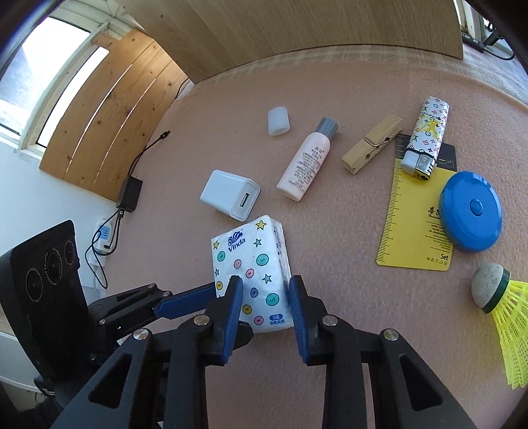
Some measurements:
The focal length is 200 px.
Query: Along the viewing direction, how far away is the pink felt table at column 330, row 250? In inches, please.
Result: approx. 5.1 inches
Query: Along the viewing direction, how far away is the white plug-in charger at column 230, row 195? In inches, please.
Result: approx. 6.5 inches
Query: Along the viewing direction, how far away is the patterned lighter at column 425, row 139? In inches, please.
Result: approx. 3.8 inches
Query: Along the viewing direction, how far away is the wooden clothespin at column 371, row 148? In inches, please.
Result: approx. 4.7 inches
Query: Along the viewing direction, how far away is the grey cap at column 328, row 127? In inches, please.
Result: approx. 5.5 inches
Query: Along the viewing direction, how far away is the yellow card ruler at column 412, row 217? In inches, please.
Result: approx. 4.1 inches
